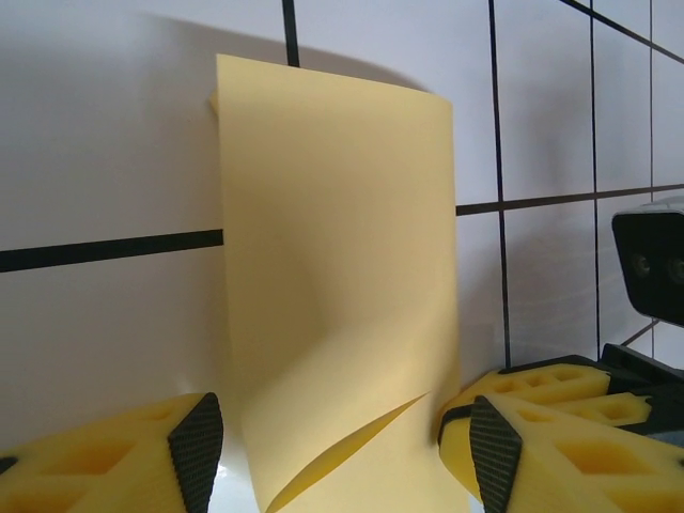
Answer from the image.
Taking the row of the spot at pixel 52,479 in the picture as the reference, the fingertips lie above it.
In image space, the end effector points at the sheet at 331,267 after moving up.
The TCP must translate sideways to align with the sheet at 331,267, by 0.4 centimetres to the left.
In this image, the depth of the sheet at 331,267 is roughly 12.1 centimetres.
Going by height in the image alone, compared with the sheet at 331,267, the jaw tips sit lower.
